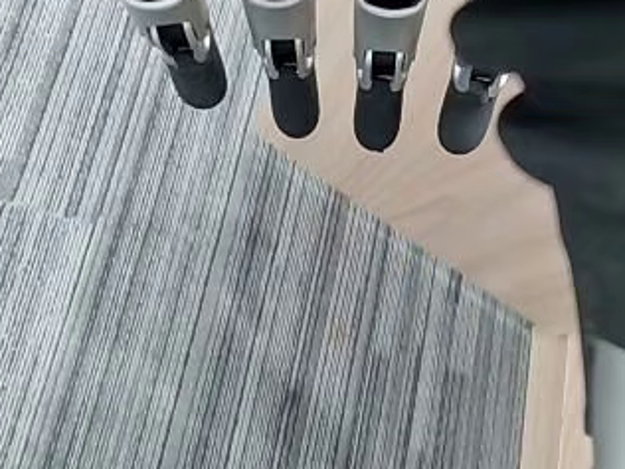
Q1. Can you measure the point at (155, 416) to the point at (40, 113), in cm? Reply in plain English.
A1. Around 30.2cm.

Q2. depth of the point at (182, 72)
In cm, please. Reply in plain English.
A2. 16.8cm or so.

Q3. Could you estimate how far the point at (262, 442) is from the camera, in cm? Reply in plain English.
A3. Maybe 58.7cm.

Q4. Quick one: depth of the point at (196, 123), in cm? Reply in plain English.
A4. 64.7cm, roughly.

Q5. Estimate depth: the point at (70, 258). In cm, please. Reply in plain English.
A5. It's roughly 57.4cm from the lens.

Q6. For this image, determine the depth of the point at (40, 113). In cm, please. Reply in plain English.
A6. That's 59.9cm.

